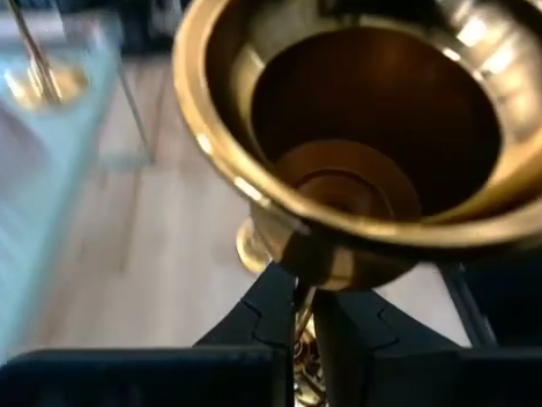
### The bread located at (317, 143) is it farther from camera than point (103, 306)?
This photo doesn't show any bread.

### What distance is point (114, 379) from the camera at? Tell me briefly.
3.6 cm, roughly.

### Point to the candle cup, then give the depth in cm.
(393, 121), 8.1 cm

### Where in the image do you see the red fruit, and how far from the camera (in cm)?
I can't spot any red fruit.

